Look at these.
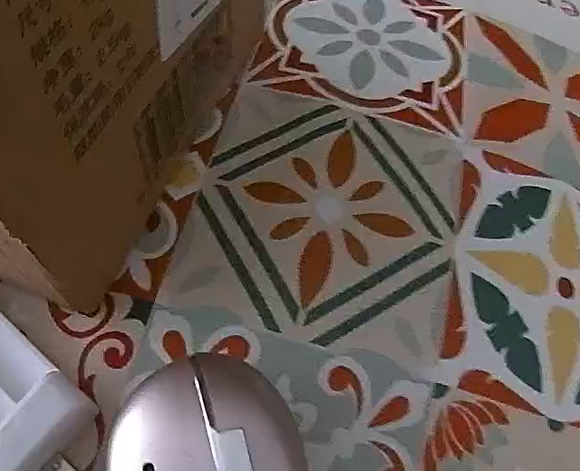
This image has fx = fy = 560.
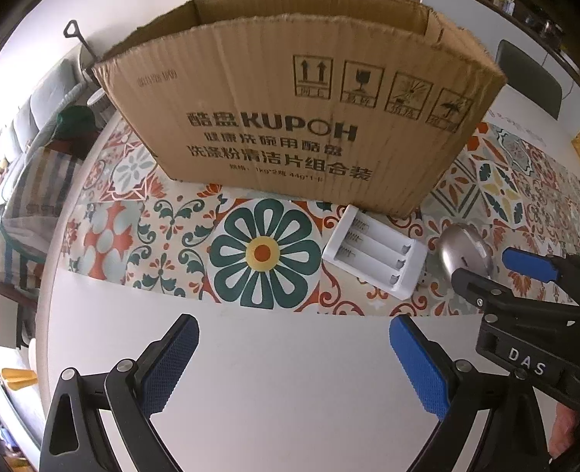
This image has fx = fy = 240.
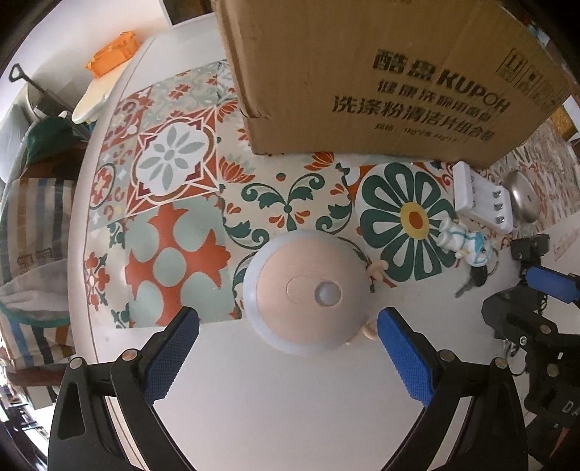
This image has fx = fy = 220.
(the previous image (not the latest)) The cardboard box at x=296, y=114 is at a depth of 113 millimetres.
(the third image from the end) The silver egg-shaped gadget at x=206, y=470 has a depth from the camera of 118 millimetres.
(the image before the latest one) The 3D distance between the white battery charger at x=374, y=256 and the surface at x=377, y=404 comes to 116 millimetres.
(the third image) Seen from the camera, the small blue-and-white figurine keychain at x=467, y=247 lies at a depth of 122 millimetres.
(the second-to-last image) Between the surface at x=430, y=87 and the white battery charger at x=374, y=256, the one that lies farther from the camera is the white battery charger at x=374, y=256.
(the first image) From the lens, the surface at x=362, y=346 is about 169 millimetres away.
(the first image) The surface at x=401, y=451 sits 153 millimetres from the camera.
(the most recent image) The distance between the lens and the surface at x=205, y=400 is 123 millimetres.
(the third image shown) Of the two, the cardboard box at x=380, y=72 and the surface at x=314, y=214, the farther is the surface at x=314, y=214.
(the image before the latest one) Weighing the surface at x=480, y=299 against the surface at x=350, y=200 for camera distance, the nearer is the surface at x=480, y=299.
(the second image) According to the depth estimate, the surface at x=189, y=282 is 180 millimetres from the camera.
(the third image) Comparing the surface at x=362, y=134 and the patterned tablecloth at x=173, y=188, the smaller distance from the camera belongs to the surface at x=362, y=134.
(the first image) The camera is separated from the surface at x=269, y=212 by 189 millimetres.
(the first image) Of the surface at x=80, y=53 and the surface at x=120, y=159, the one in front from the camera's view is the surface at x=80, y=53.
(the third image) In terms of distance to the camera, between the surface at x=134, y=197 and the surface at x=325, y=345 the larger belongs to the surface at x=134, y=197.
